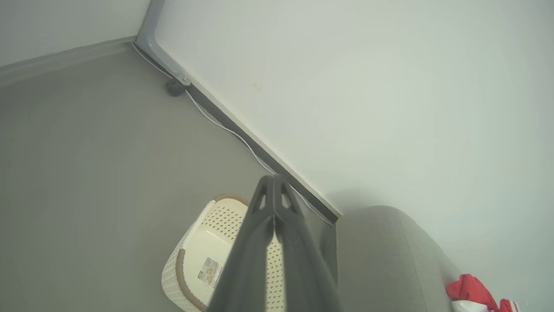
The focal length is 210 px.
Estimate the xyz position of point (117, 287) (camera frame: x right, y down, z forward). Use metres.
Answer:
(-0.304, 0.228, 0.374)

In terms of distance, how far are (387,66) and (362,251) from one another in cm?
56.0

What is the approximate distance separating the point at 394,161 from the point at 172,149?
0.757 m

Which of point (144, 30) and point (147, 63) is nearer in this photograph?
point (144, 30)

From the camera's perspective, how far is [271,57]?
655 millimetres

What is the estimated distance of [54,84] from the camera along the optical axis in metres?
0.472

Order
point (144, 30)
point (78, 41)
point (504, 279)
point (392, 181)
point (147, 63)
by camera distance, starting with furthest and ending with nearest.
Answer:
1. point (504, 279)
2. point (392, 181)
3. point (147, 63)
4. point (144, 30)
5. point (78, 41)

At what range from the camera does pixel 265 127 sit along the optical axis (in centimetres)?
81.0

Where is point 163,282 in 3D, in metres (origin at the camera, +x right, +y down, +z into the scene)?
(-0.221, 0.223, 0.388)

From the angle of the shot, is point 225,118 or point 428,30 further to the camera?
point 225,118

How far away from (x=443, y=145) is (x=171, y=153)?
86.9 cm

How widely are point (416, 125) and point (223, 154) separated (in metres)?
0.653

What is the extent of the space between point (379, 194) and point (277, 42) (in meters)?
0.698

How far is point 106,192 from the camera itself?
444 millimetres

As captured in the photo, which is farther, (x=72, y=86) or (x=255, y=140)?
(x=255, y=140)

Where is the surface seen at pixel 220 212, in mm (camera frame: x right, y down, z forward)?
(-144, 118, 516)

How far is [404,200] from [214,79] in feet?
2.897

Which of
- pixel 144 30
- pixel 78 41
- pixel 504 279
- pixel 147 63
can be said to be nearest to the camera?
pixel 78 41

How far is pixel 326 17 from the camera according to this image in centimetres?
56.1

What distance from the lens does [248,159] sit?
83.4 centimetres

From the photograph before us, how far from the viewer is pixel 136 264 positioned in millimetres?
414

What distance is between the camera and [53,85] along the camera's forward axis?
1.542 feet

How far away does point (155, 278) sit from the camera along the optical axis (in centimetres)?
42.2
